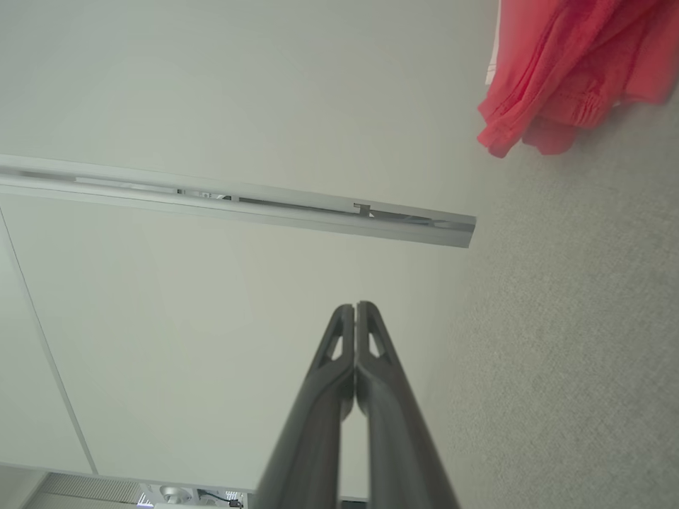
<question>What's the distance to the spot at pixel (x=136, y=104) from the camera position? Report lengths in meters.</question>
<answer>0.677 meters</answer>
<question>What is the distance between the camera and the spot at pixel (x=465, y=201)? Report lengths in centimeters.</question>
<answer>71.6 centimeters</answer>
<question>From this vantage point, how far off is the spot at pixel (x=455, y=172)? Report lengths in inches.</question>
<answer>27.3 inches</answer>
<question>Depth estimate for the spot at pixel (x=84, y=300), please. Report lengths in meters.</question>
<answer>0.866 meters</answer>
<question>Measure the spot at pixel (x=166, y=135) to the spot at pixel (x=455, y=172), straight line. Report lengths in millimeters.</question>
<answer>566 millimeters</answer>
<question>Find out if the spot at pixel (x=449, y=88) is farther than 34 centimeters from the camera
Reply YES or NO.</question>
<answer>YES</answer>
